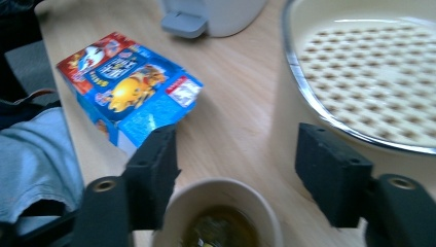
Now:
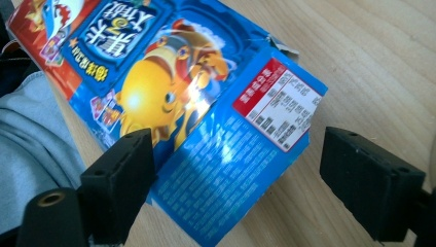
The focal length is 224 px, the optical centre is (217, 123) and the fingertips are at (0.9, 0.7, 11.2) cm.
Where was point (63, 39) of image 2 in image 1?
[87, 71]
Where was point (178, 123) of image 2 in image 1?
[139, 99]
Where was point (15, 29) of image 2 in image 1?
[60, 67]
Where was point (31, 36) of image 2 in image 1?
[68, 70]
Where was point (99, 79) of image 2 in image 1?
[103, 86]
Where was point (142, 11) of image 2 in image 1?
[131, 61]
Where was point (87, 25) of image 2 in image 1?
[102, 66]
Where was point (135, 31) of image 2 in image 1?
[126, 68]
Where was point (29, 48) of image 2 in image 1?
[66, 74]
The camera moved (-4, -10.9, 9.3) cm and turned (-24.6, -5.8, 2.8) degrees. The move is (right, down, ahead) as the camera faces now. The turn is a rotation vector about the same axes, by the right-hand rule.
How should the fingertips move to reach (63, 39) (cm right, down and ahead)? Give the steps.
Match in image 1: (87, 71)
Lens distortion: small
With the camera's turn undone = (87, 71) rotated by (24.6, 5.8, -2.8) degrees = (87, -35)
Parallax in y = -35 - 39 = -74 px
Pixels from centre = -35 - 123 = -158 px
Depth = (focal length × move down - pixels from centre × move ahead) / parallax = (224 × (-10.9) - (-158) × 9.3) / (-74) = (-2441.6 - (-1469.4)) / (-74) = -972.2 / (-74) = 13.1 cm
Right of the camera = (x - centre x) × depth / focal length = (63 - 217) × 13.1 / 224 = -9.0 cm
Down from the camera = (y - centre y) × depth / focal length = (39 - 123) × 13.1 / 224 = -4.9 cm
From the fingertips = (right, down, depth) - fingertips = (-9.0, -4.9, 13.1) - (0.9, 0.7, 11.2) = (-9.9, -5.6, 1.9) cm
Between the fingers? no
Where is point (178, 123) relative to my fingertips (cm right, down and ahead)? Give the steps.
Match in image 1: (139, 99)
Lens distortion: small
With the camera's turn undone = (139, 99) rotated by (24.6, 5.8, -2.8) degrees = (151, -3)
Parallax in y = -3 - 123 = -126 px
Pixels from centre = -3 - 123 = -126 px
Depth = (focal length × move down - pixels from centre × move ahead) / parallax = (224 × (-10.9) - (-126) × 9.3) / (-126) = (-2441.6 - (-1171.8)) / (-126) = -1269.8 / (-126) = 10.1 cm
Right of the camera = (x - centre x) × depth / focal length = (178 - 217) × 10.1 / 224 = -1.8 cm
Down from the camera = (y - centre y) × depth / focal length = (123 - 123) × 10.1 / 224 = 0.0 cm
From the fingertips = (right, down, depth) - fingertips = (-1.8, 0.0, 10.1) - (0.9, 0.7, 11.2) = (-2.7, -0.7, -1.1) cm
Between the fingers? maybe
